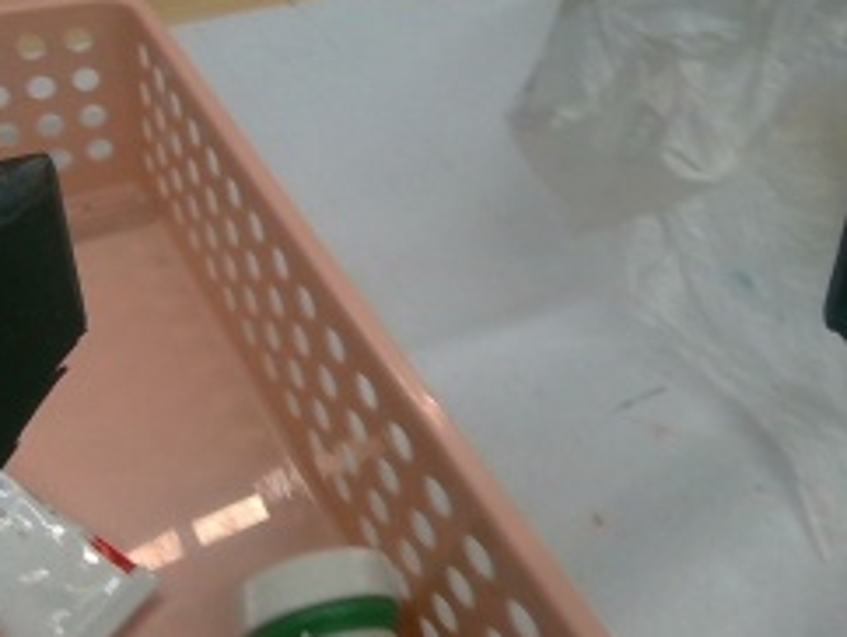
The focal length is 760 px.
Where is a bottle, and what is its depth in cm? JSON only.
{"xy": [330, 600], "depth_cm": 17.1}
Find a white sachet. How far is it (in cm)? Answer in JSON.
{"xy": [50, 582], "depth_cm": 20.0}
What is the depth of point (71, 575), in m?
0.202
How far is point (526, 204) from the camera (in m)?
0.334
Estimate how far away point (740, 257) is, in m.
0.334
